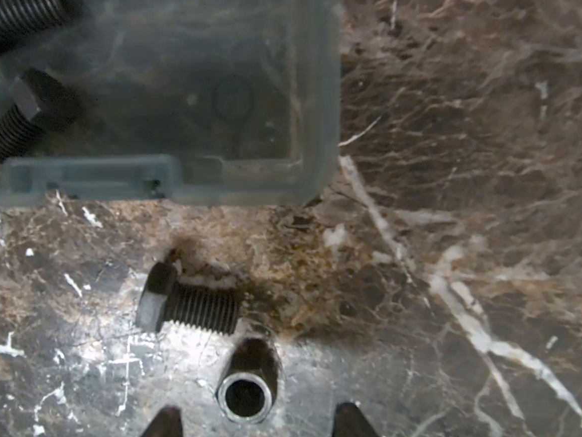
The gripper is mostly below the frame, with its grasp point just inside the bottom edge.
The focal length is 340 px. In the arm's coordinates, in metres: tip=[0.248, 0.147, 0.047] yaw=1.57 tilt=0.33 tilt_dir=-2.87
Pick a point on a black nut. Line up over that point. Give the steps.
Black nut: at (247, 387)
Going straight down, the gripper lands at: (267, 364)
Gap right in the picture ≈ -0.007 m
Gap up in the picture ≈ -0.010 m
Picture right, in the arm's axes = (cos(yaw), sin(yaw)) = (cos(1.57), sin(1.57)) = (0.001, 1.000)
Picture up, in the arm's axes = (-sin(yaw), cos(yaw)) = (-1.000, 0.001)
Move = gap right × picture right + gap up × picture up = -0.007 × (0.001, 1.000) + (-0.010) × (-1.000, 0.001) = (0.010, -0.007) m
Target = tip + move = (0.248, 0.147) + (0.010, -0.007) = (0.258, 0.140) m
Length of the move = √(0.010² + (-0.007)²) = 0.012 m
Lined up before moving (within 0.02 m)? 0.012 < 0.02, so yes
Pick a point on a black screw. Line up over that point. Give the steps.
Black screw: at (190, 304)
Going straight down, the gripper lands at: (267, 364)
Gap right in the picture ≈ -0.027 m
Gap up in the picture ≈ 0.022 m
Picture right, in the arm's axes = (cos(yaw), sin(yaw)) = (cos(1.57), sin(1.57)) = (0.001, 1.000)
Picture up, in the arm's axes = (-sin(yaw), cos(yaw)) = (-1.000, 0.001)
Move = gap right × picture right + gap up × picture up = -0.027 × (0.001, 1.000) + 0.022 × (-1.000, 0.001) = (-0.022, -0.027) m
Target = tip + move = (0.248, 0.147) + (-0.022, -0.027) = (0.226, 0.120) m
Length of the move = √((-0.022)² + (-0.027)²) = 0.035 m
Lined up before moving (within 0.02 m)? 0.035 ≥ 0.02, so no
